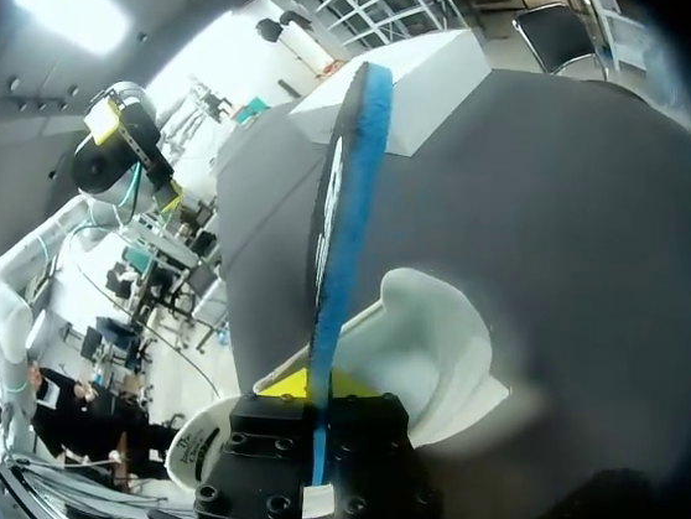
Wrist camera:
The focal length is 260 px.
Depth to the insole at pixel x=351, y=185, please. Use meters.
0.055 m, roughly.
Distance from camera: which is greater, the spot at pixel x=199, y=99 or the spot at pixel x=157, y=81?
The spot at pixel x=157, y=81 sits farther back.
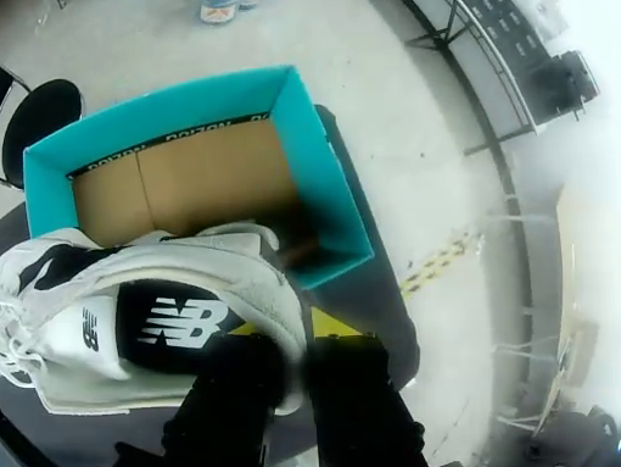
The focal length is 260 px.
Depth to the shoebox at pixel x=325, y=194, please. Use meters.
0.367 m, roughly.
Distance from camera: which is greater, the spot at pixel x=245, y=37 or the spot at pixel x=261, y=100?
The spot at pixel x=245, y=37 sits farther back.
